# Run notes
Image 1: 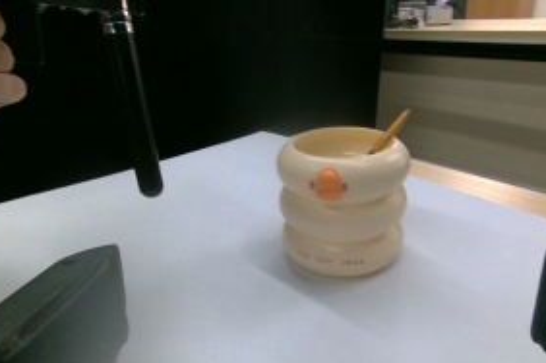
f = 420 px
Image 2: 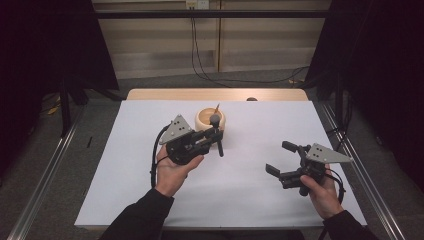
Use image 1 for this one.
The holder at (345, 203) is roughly 9.5 cm across.
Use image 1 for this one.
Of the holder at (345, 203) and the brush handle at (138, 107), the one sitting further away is the holder.
